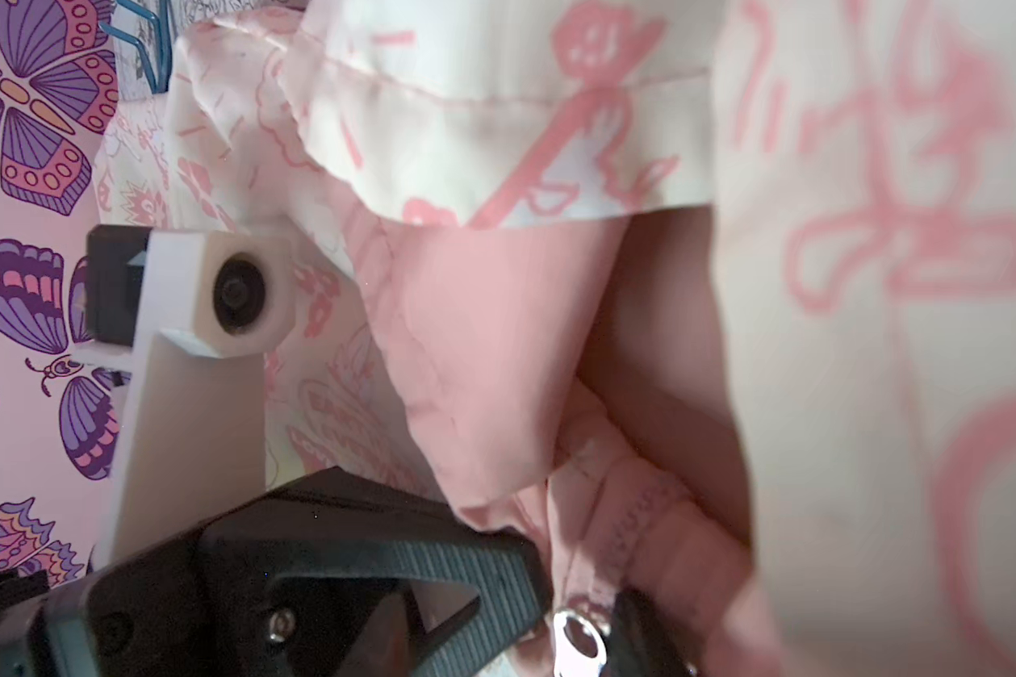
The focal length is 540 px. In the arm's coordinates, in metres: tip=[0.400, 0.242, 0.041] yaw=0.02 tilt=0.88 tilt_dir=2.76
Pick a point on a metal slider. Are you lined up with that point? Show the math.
Metal slider: pixel (577, 634)
Where the gripper would land if lowered vertically: (543, 607)
Gap right in the image ≈ -0.002 m
Gap up in the image ≈ -0.013 m
Image right, in the arm's axes = (cos(yaw), sin(yaw)) = (cos(0.02), sin(0.02)) = (1.000, 0.020)
Image up, in the arm's axes = (-sin(yaw), cos(yaw)) = (-0.020, 1.000)
Move = gap right × image right + gap up × image up = -0.002 × (1.000, 0.020) + (-0.013) × (-0.020, 1.000) = (-0.002, -0.013) m
Target = tip + move = (0.400, 0.242) + (-0.002, -0.013) = (0.398, 0.229) m
Length of the move = √((-0.002)² + (-0.013)²) = 0.013 m
Lined up (within 0.02 m)? 0.013 < 0.02, so yes
